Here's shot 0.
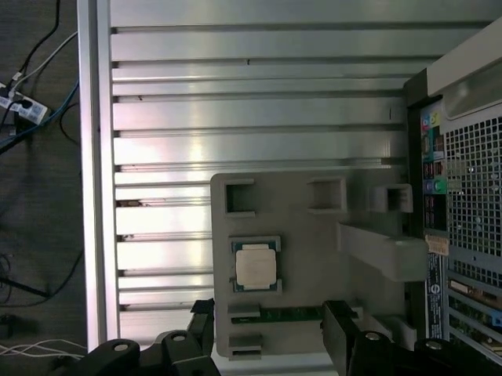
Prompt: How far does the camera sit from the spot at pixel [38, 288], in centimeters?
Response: 116.1

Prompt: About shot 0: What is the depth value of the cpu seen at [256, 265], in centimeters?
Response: 33.4

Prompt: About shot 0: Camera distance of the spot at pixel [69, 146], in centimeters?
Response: 116.1

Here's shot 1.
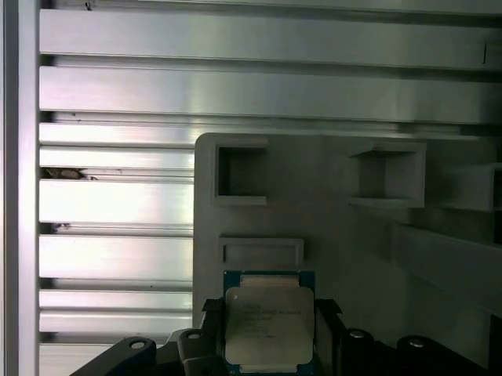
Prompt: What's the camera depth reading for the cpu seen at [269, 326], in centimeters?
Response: 14.2

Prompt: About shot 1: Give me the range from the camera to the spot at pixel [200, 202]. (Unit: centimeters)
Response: 21.6

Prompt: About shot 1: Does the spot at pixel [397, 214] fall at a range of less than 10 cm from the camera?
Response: no

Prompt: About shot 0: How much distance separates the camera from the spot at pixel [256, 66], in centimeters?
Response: 35.7

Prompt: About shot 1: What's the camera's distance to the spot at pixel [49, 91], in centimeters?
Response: 21.6

